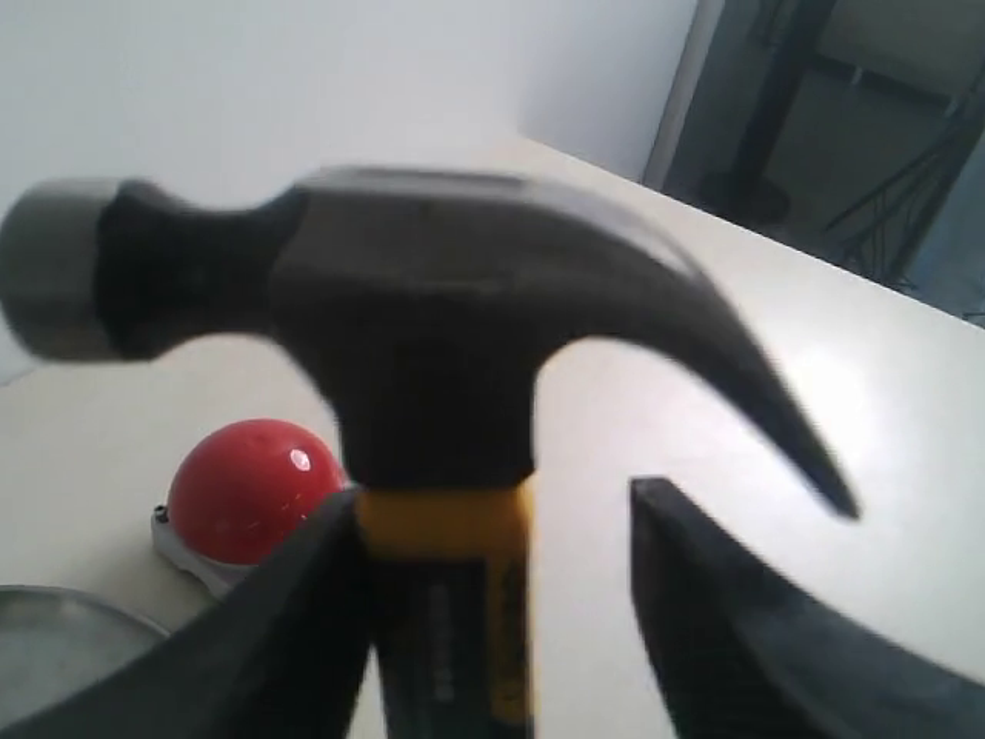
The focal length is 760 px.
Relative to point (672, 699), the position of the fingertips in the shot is higher.
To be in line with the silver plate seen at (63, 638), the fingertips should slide 20.6 cm left.
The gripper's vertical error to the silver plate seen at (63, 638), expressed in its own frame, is 19.2 cm down.
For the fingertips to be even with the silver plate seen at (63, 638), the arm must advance 19.1 cm.
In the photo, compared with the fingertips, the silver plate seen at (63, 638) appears lower.
